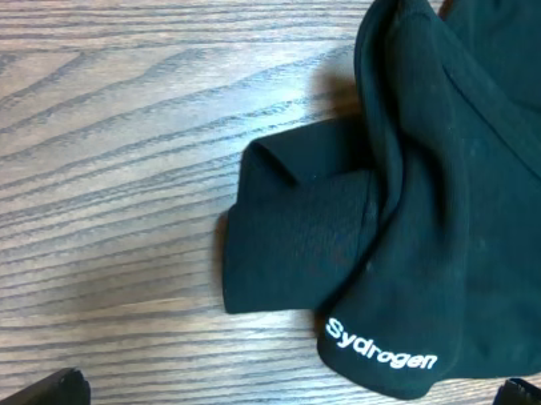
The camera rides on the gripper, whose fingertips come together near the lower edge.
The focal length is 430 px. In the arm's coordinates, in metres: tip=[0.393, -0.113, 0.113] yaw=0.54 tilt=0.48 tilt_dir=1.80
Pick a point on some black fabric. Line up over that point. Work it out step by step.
Black fabric: pixel (460, 219)
Where the gripper would land: (256, 315)
Gap right in the image ≈ 0.069 m
Gap up in the image ≈ 0.043 m
Image right, in the arm's axes = (cos(yaw), sin(yaw)) = (cos(0.54), sin(0.54)) = (0.858, 0.514)
Image up, in the arm's axes = (-sin(yaw), cos(yaw)) = (-0.514, 0.858)
Move = gap right × image right + gap up × image up = 0.069 × (0.858, 0.514) + 0.043 × (-0.514, 0.858) = (0.037, 0.072) m
New position = tip + move = (0.393, -0.113) + (0.037, 0.072) = (0.430, -0.041) m
Distance to move = √(0.037² + 0.072²) = 0.081 m
Already lined up (within 0.02 m)? 0.081 ≥ 0.02, so no
